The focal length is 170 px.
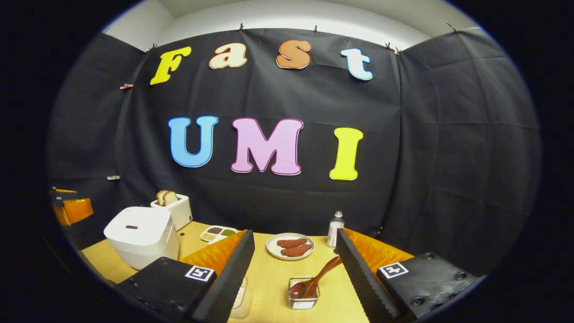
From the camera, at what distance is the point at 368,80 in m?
0.837

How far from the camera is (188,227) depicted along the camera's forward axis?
2.254 ft

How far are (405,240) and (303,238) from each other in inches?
23.82

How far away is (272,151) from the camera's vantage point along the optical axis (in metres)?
0.821

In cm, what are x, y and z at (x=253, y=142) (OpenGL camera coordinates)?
(-16.9, 10.4, -81.3)

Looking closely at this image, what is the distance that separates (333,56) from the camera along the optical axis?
2.692ft

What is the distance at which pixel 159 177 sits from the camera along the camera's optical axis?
0.769 metres

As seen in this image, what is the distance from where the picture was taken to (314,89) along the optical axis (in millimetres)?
820

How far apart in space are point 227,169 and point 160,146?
44.9cm

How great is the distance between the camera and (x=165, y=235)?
362mm

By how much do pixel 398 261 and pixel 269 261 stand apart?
22.97 inches

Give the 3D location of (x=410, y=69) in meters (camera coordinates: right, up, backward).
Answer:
(0.837, 0.713, -0.723)

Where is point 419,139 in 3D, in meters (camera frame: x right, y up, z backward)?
(0.743, 0.138, -0.711)

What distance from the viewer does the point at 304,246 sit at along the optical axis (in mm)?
604

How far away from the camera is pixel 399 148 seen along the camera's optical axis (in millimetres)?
845

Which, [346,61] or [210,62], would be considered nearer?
[210,62]

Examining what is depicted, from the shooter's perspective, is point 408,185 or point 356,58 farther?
point 356,58

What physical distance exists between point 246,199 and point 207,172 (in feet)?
0.872

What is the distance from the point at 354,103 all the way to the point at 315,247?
85.7 cm

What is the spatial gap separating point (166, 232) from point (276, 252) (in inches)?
16.45

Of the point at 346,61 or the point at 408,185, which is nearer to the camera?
the point at 408,185
